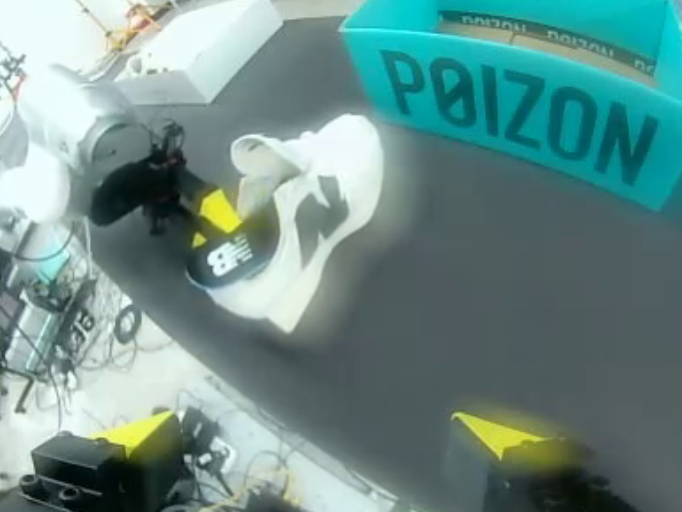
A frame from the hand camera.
(1) Report the depth value at the surface at (x=633, y=217).
Solution: roughly 13.0 in
(2) How far away does the surface at (x=351, y=206) sit from the point where this was shot?
Solution: roughly 16.3 in
(3) Depth check: which is nearer the camera, the surface at (x=94, y=75) or the surface at (x=606, y=358)?
Solution: the surface at (x=606, y=358)
(4) For this photo, is the surface at (x=387, y=279) or the surface at (x=348, y=59) closer to the camera?
Solution: the surface at (x=387, y=279)
(5) Measure the surface at (x=255, y=98) to the surface at (x=606, y=358), straight line.
Solution: roughly 26.5 in
(6) Tell me how far into the scene the surface at (x=255, y=98) sits, measured from the camera.
Solution: roughly 25.4 in
(7) Taking depth into account, what's the distance between the surface at (x=351, y=206) and the surface at (x=94, y=75)?
Solution: roughly 62.2 in
